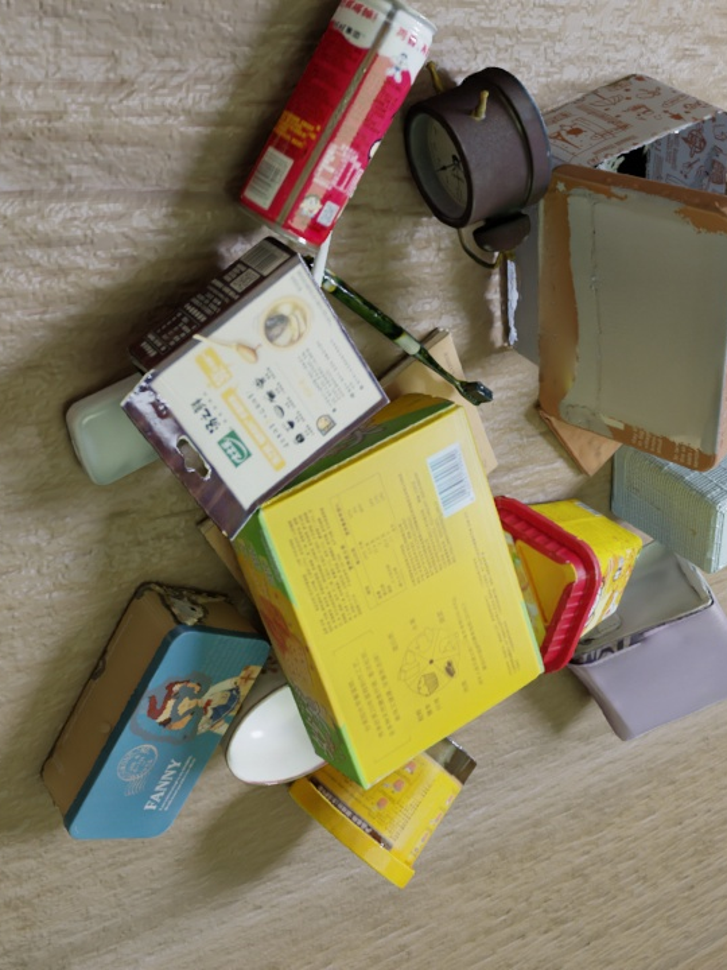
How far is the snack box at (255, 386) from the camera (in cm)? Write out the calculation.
Edges: (158, 455), (334, 309)
True size ≈ 12.8 cm
Size in the image = √((334 - 158)² + (455 - 309)²) = 229 px
Focal length ≈ 1240 px
Distance = focal length · true size / size in the image = 1240 · 12.8 / 229 = 69.3 cm
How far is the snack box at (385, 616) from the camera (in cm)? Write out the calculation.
Edges: (343, 443), (460, 729)
True size ≈ 20.1 cm
Size in the image = √((460 - 343)² + (729 - 443)²) = 309 px
Distance = focal length · true size / size in the image = 1240 · 20.1 / 309 = 80.7 cm
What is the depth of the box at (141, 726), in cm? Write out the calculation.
Edges: (218, 592), (77, 838)
True size ≈ 18.8 cm
Size in the image = √((218 - 77)² + (838 - 592)²) = 284 px
Distance = focal length · true size / size in the image = 1240 · 18.8 / 284 = 82.1 cm
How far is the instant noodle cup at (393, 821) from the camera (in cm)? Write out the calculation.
Edges: (291, 783), (411, 878)
True size ≈ 12.2 cm
Size in the image = √((411 - 291)² + (878 - 783)²) = 153 px
Distance = focal length · true size / size in the image = 1240 · 12.2 / 153 = 98.9 cm
